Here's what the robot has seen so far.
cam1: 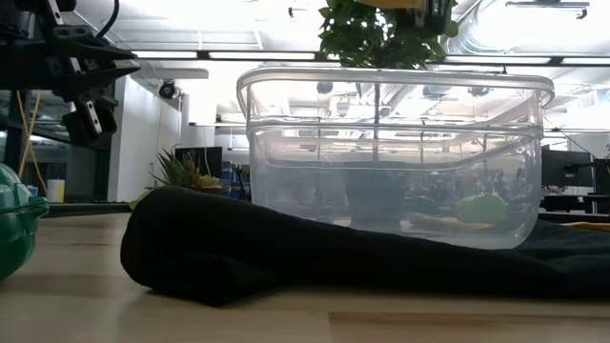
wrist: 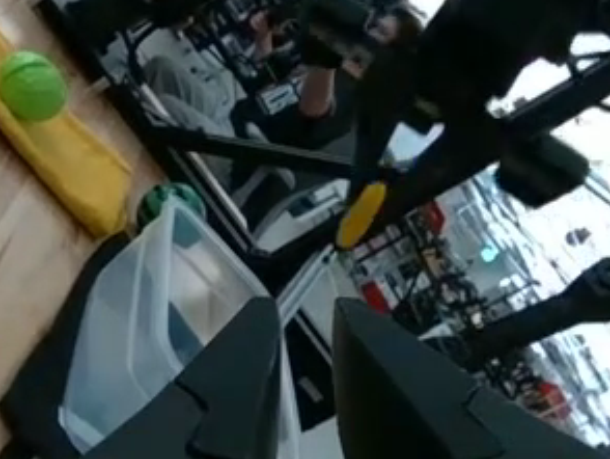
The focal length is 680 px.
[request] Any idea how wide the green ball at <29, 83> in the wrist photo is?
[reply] 4.8 centimetres.
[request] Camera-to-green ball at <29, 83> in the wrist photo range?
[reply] 48.4 centimetres.
